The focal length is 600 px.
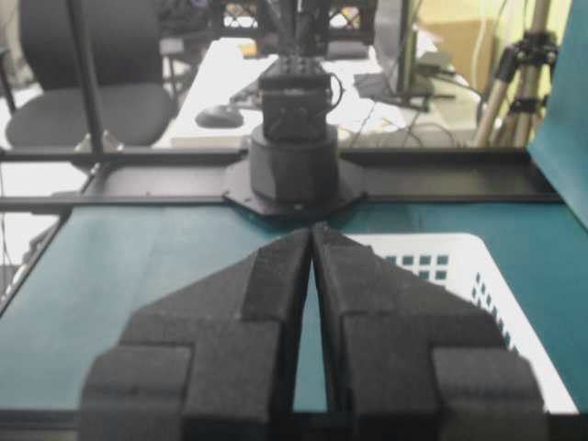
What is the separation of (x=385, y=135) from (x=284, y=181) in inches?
17.58

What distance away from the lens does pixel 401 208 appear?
0.811m

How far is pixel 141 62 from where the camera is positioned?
204.3cm

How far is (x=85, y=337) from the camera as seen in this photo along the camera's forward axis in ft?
1.916

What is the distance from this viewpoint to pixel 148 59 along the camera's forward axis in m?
2.047

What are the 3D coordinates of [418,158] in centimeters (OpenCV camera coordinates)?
(20.3, -11.2, 94.8)

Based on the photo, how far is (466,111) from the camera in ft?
4.290

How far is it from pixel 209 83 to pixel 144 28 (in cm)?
70.6

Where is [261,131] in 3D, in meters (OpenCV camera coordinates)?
(-0.040, -0.133, 0.816)

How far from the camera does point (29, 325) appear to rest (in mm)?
600

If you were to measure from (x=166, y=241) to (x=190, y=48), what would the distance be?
8.323ft

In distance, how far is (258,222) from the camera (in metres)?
0.777

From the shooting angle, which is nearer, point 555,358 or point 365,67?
point 555,358

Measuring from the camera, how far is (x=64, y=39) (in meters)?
1.977

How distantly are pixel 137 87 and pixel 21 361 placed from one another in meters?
1.679

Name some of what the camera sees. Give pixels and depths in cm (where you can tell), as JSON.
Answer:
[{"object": "basket", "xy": [478, 276]}, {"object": "office chair", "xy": [129, 108], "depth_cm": 191.7}]

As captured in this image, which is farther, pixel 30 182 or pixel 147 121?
pixel 147 121

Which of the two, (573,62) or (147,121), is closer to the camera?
(573,62)
